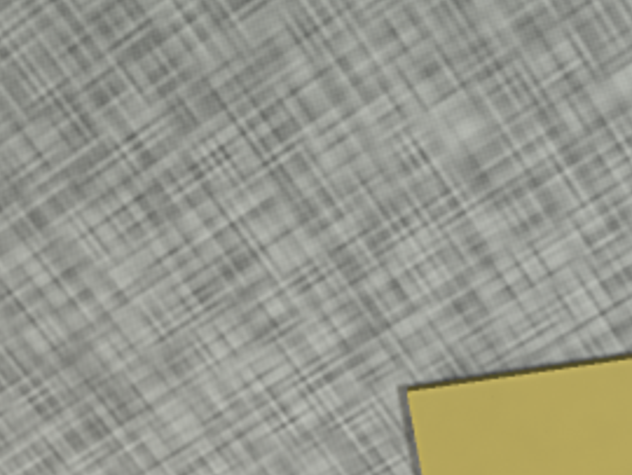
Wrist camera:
**Question:** i need the depth for the surface at 73,176
**Answer:** 41.3cm

**Question:** The surface at 401,223 is how far from the camera?
**Answer:** 40.9cm

**Question:** How far away from the viewer does the tile at 539,473 sit?
**Answer:** 43.1cm

**Question:** what is distance of the surface at 17,338 to the camera
**Answer:** 43.5cm

**Question:** How far do you reckon the surface at 73,176 is from the tile at 539,473?
**Answer:** 21.3cm

**Question:** I need to know if the surface at 438,52 is closer than 20cm to the camera. True or false?
**Answer:** False

**Question:** What distance is there between the surface at 17,338 and the surface at 438,52?
**Answer:** 19.8cm

